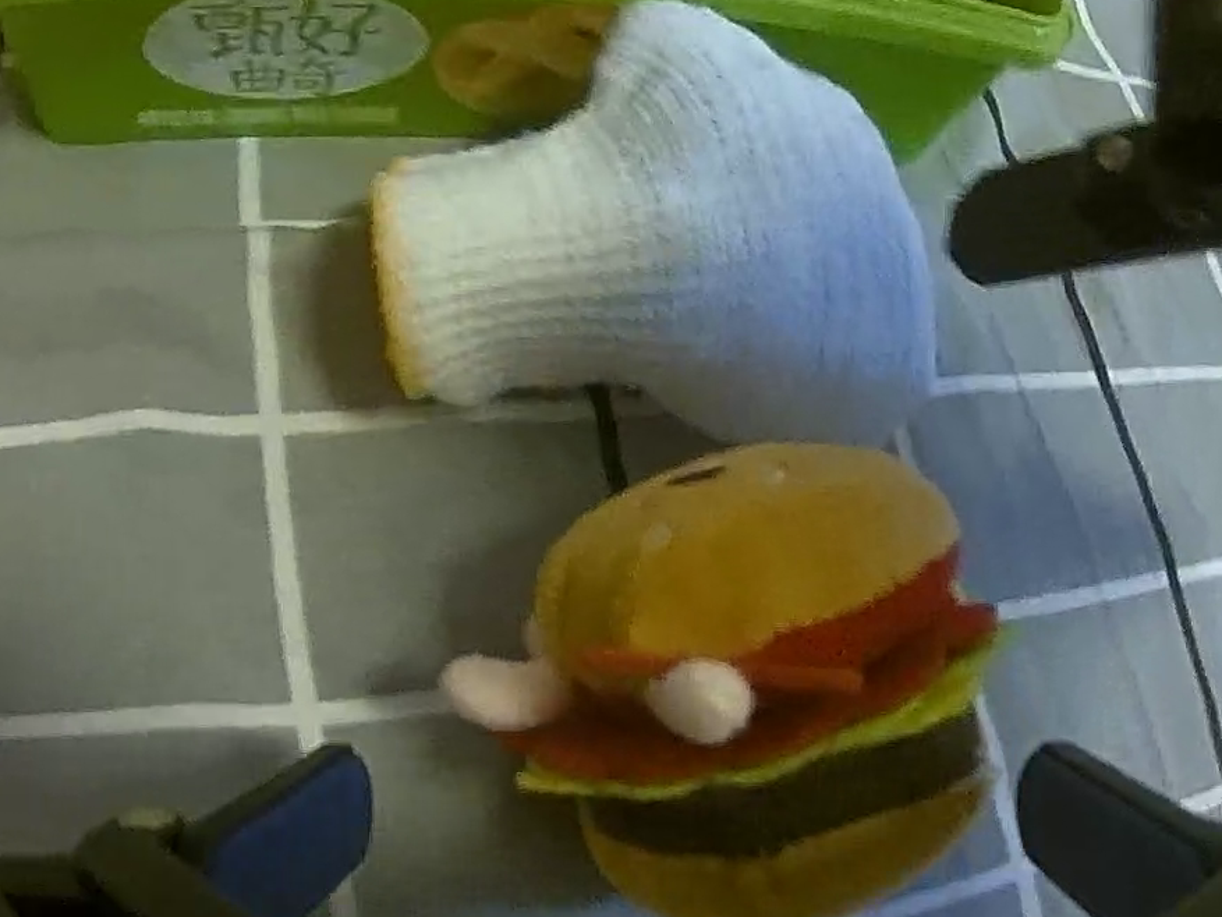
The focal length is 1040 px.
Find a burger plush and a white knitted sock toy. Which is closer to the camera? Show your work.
Burger plush: pixel (758, 652), depth ≈ 13.2 cm
White knitted sock toy: pixel (712, 244), depth ≈ 18.1 cm
Depths: 13.2 < 18.1
Closer to the camera: burger plush
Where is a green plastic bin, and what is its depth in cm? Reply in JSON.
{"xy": [310, 24], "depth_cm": 18.4}
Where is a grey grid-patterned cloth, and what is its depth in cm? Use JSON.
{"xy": [225, 558], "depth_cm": 18.1}
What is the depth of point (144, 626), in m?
0.171
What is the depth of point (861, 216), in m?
0.191
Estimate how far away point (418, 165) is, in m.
0.180
